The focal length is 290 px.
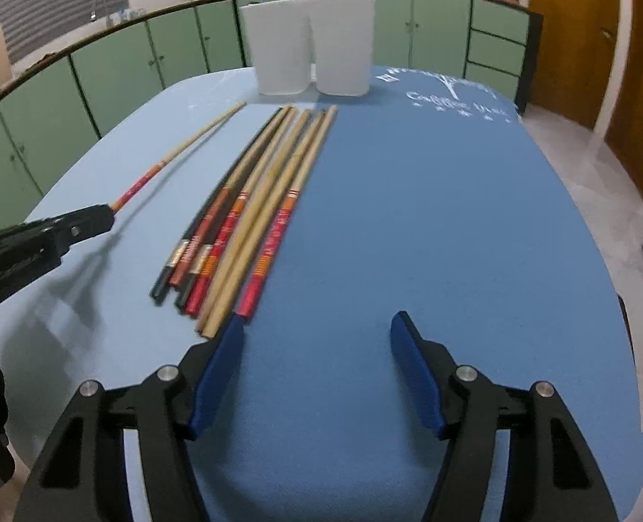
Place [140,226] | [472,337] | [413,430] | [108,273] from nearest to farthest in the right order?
1. [413,430]
2. [472,337]
3. [108,273]
4. [140,226]

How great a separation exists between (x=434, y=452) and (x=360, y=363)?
50mm

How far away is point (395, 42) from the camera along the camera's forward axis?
141.4 cm

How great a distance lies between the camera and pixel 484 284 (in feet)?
0.441

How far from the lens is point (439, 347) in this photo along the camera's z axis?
8.7 centimetres

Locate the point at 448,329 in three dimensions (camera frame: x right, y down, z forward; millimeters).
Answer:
(59, 32, 121)

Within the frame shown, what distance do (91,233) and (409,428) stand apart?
8.07 inches

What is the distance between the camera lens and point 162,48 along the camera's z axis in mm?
1122

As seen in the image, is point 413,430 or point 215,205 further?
point 215,205

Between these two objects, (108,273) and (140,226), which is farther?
(140,226)

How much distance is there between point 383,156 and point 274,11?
8.27 inches

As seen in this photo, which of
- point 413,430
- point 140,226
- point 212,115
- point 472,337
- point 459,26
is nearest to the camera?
point 413,430

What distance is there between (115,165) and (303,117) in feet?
0.700

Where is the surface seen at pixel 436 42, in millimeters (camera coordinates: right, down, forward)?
(735, -1353, 1302)

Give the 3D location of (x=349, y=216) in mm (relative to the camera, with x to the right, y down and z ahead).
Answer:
(16, -27, 169)

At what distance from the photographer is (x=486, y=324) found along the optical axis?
0.397 ft

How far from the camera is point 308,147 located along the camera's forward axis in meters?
0.219

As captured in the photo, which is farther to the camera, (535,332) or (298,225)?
(298,225)

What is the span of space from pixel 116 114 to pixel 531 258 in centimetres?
172.0

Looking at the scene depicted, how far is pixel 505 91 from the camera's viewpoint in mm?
1340

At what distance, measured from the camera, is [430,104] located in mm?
277

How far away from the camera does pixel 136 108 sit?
46.58 inches

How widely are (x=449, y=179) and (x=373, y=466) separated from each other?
0.186 m
